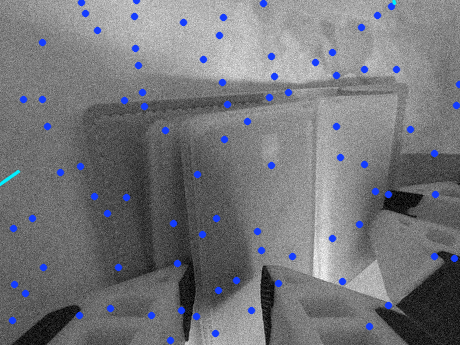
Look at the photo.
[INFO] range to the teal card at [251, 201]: 9.4 centimeters
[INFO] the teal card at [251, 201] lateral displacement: right 0.8 centimeters
